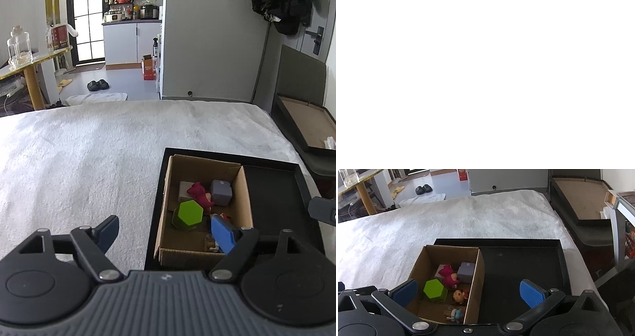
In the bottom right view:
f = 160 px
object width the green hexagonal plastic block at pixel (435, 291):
6.6 centimeters.
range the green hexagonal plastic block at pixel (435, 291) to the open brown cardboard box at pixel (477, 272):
11.0 centimeters.
